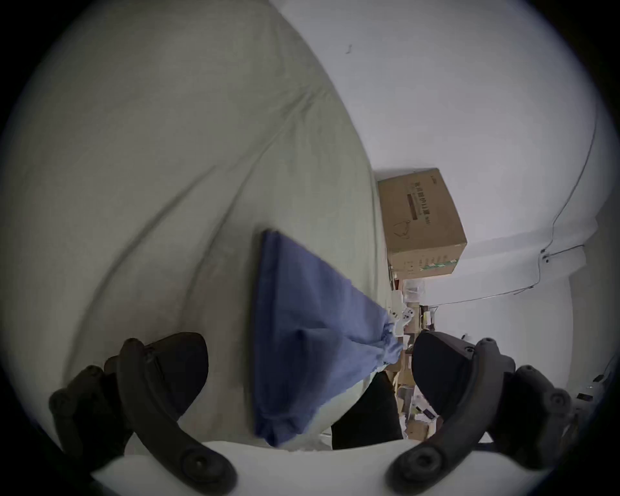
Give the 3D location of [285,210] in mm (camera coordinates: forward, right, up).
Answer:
(205, -28, 44)

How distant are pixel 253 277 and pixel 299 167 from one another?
176mm

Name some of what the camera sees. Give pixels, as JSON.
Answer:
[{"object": "shirt", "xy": [301, 318]}]

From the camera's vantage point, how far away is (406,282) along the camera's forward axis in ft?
5.078

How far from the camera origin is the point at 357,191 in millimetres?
558

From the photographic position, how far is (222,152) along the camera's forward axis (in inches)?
5.31

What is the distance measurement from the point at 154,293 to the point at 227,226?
7.4cm

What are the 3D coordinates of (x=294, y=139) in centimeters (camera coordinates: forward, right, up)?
(25.2, -2.4, 17.1)

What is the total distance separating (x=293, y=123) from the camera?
0.257 meters

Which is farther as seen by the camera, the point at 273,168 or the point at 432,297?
the point at 432,297

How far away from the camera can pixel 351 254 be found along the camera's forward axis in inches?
15.43

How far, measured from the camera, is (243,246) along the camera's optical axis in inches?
5.71

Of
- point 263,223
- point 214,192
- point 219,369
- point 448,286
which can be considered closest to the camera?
point 219,369

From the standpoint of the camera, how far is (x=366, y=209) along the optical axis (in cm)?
63.0

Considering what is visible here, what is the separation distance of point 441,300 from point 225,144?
3.241 m

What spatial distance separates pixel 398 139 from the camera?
0.920m

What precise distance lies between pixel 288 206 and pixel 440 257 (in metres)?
1.091

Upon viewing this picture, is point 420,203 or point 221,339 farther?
point 420,203
